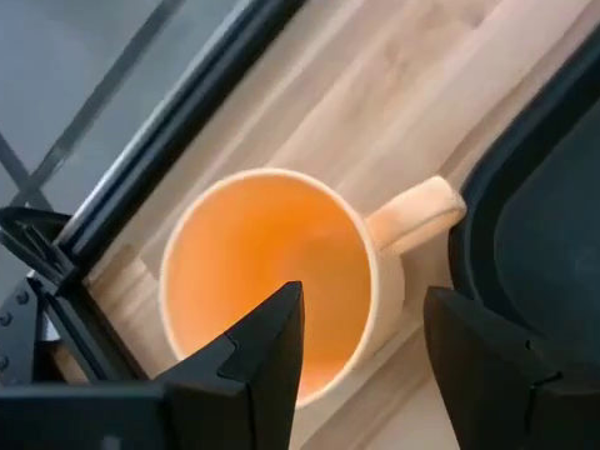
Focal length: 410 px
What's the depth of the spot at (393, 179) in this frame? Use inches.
9.7 inches
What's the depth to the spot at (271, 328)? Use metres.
0.077 metres
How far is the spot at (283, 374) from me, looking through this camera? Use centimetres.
7.8 centimetres
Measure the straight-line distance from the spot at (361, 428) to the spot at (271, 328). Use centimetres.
18.6 centimetres
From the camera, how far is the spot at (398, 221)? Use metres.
0.168 metres
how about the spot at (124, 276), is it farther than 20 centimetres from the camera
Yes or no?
Yes
